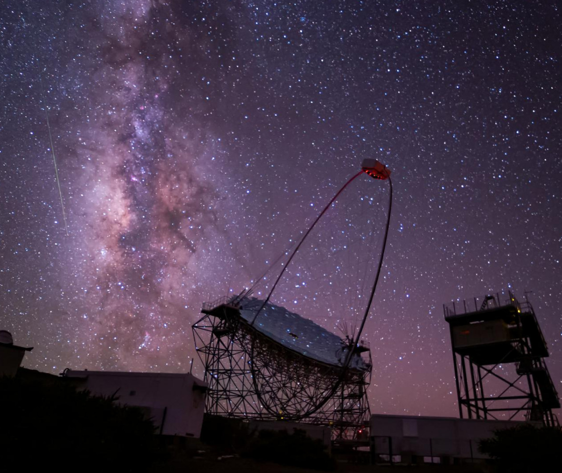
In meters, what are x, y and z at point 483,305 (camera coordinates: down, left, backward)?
(4.78, -13.93, -30.00)

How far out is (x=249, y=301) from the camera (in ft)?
124

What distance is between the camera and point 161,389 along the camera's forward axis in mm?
23166

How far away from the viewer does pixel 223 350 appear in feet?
126

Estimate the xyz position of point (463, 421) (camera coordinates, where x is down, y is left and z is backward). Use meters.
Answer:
(10.34, -10.16, -24.28)

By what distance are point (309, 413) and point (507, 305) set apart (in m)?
16.3

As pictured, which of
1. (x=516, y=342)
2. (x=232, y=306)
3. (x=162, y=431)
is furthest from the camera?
(x=232, y=306)

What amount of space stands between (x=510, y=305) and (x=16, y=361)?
96.5 ft

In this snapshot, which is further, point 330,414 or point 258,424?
point 330,414

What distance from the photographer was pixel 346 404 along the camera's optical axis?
44845 mm

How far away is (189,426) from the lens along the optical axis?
2312cm

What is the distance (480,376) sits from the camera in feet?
99.5

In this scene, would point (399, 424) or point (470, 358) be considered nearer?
point (399, 424)

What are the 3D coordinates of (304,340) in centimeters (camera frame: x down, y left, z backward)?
(940, -213, -3919)

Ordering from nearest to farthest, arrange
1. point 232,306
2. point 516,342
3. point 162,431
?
1. point 162,431
2. point 516,342
3. point 232,306

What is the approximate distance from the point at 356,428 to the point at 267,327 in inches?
559

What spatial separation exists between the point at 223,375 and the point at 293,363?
630 centimetres

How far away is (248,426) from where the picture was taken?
33290mm

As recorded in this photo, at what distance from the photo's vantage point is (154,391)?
23214 mm

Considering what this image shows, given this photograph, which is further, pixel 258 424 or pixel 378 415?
pixel 258 424

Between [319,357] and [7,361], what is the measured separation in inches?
943

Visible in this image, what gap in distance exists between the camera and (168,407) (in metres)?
22.6

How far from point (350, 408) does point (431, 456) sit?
828 inches
